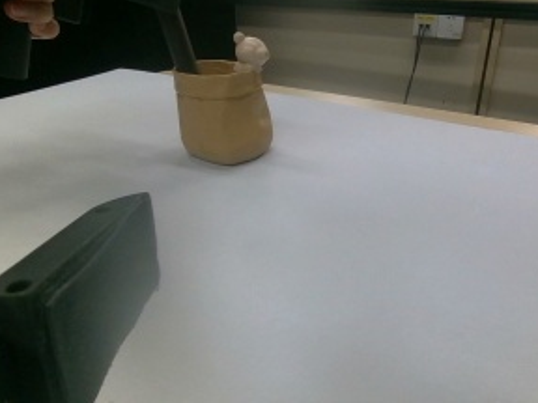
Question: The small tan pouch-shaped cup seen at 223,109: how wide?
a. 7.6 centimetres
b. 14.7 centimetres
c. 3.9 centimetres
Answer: a

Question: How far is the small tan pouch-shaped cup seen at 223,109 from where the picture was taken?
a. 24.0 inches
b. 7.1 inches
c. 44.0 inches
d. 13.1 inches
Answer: d

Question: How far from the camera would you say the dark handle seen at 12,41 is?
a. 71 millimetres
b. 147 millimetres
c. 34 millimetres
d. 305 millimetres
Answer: d

